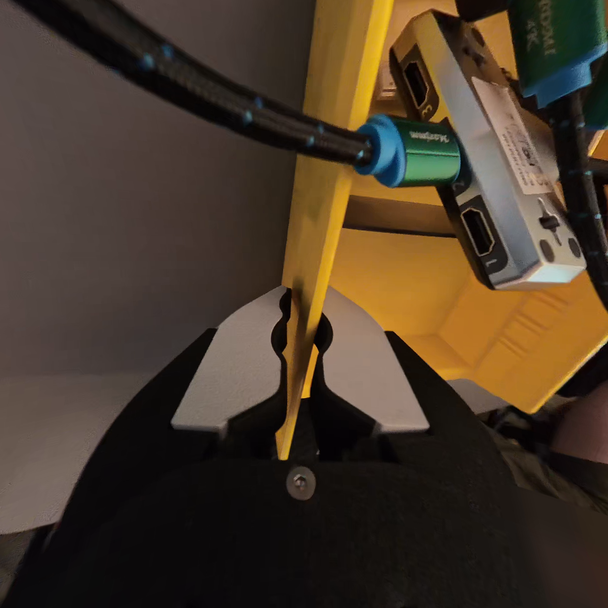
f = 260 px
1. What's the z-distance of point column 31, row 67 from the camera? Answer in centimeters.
11.0 cm
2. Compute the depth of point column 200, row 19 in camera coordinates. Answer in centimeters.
11.5 cm
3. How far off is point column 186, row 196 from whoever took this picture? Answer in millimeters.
151 mm
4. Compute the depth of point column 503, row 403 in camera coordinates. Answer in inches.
17.6 in
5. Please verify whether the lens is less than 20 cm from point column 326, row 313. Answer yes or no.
Yes
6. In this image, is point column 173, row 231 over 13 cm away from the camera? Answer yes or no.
Yes
